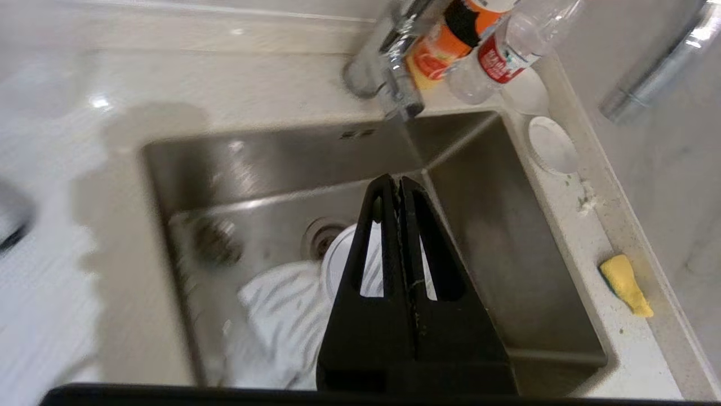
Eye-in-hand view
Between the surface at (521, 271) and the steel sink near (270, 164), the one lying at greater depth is the surface at (521, 271).
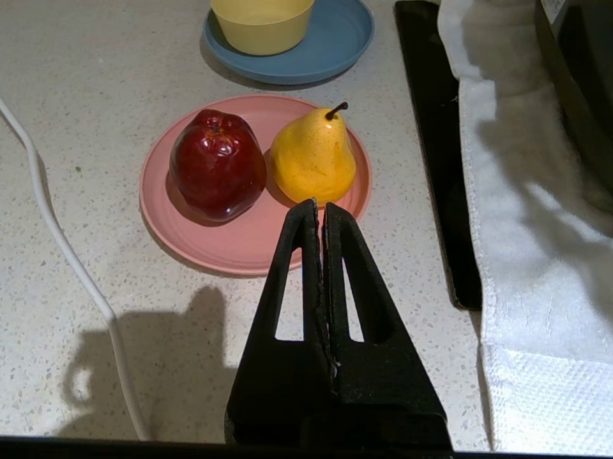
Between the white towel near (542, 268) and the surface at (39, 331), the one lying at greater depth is the white towel near (542, 268).
